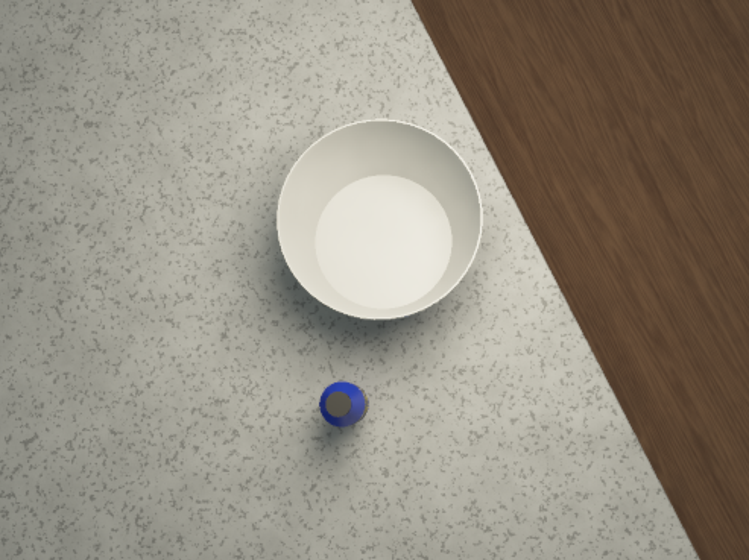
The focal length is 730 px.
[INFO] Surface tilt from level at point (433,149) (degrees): 83
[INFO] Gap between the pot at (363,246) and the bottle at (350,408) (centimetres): 8.1
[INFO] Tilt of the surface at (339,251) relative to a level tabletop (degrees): 0
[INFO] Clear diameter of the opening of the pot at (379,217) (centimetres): 25.2
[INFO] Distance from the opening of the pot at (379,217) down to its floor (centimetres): 13.6
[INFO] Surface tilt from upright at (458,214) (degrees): 17
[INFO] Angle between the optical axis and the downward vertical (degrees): 10
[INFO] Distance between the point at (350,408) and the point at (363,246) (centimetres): 26.7
